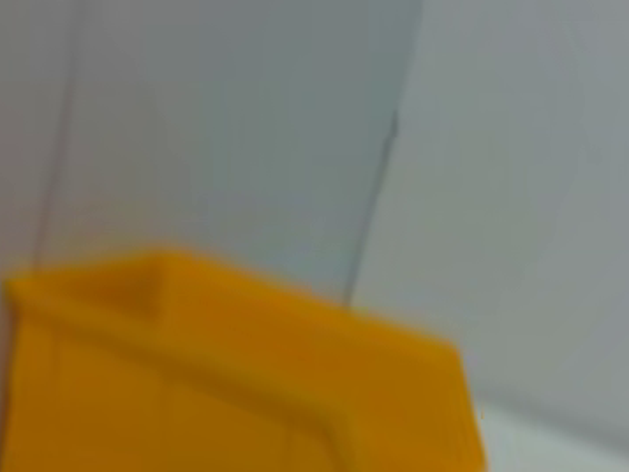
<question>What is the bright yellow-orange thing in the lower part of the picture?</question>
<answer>An open plastic bin</answer>
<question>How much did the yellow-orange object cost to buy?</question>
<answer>Can't tell from the photo</answer>
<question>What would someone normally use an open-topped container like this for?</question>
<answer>Holding or storing items</answer>
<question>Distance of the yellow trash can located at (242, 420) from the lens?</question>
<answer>Approx. 45.5 cm.</answer>
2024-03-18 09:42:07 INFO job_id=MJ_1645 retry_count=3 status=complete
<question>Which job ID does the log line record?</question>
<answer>The log line records the job ID MJ_1645.</answer>
